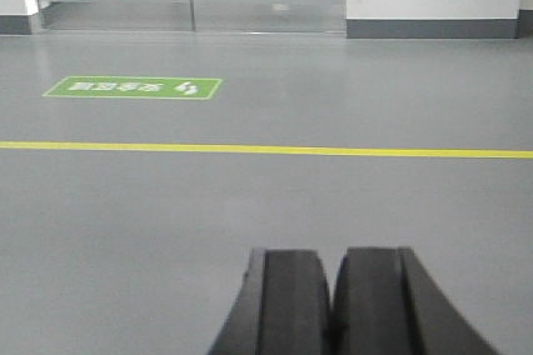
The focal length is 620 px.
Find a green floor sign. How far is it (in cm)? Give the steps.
Location: (75, 86)
Endpoints: (55, 86), (217, 89)
Size in the image = √((217 - 55)² + (89 - 86)²) = 162 px
Physical size ≈ 73.1 cm
Distance from the camera = focal length × physical size / size in the image = 620 × 73.1 / 162 = 279.8 cm
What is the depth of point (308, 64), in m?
3.015
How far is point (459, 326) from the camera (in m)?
0.104
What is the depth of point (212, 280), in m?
1.532
